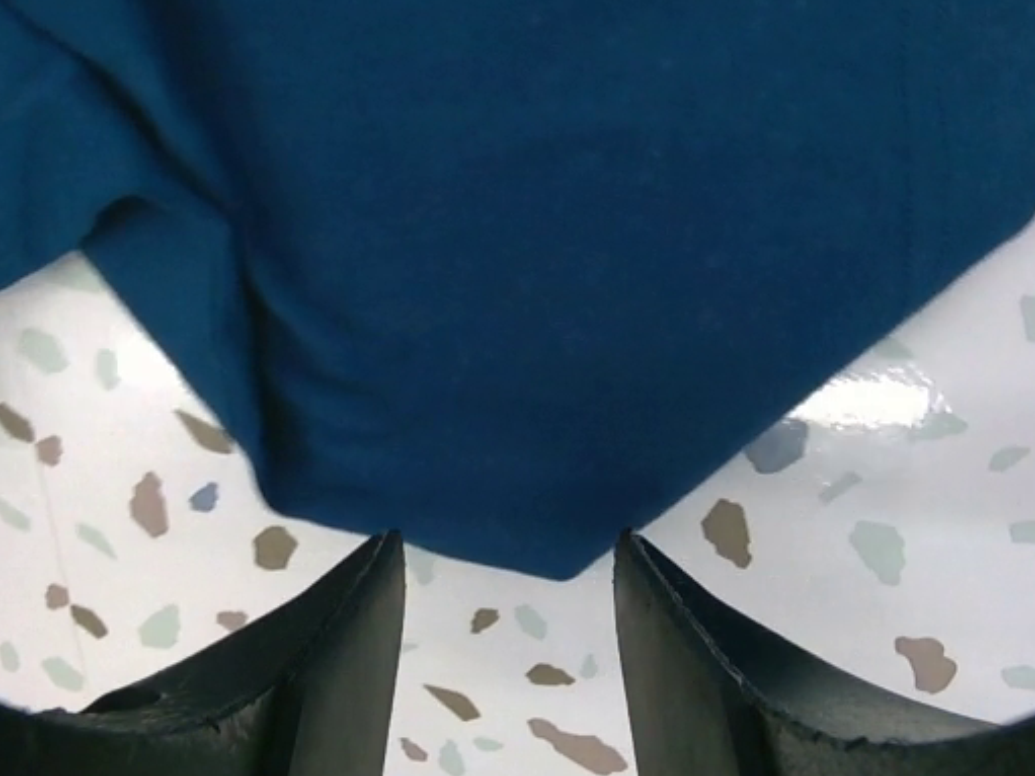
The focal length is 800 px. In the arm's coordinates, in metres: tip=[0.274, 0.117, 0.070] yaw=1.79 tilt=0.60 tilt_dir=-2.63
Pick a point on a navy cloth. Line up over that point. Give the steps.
Navy cloth: at (491, 238)
Spot straight below the gripper: (549, 466)
Offset right in the image ≈ -0.013 m
Offset up in the image ≈ 0.055 m
Image right, in the arm's axes = (cos(yaw), sin(yaw)) = (cos(1.79), sin(1.79)) = (-0.217, 0.976)
Image up, in the arm's axes = (-sin(yaw), cos(yaw)) = (-0.976, -0.217)
Move = offset right × image right + offset up × image up = -0.013 × (-0.217, 0.976) + 0.055 × (-0.976, -0.217) = (-0.051, -0.025) m
New position = tip + move = (0.274, 0.117) + (-0.051, -0.025) = (0.223, 0.092) m
Length of the move = √((-0.051)² + (-0.025)²) = 0.057 m
Already lined up (within 0.02 m)? 0.057 ≥ 0.02, so no
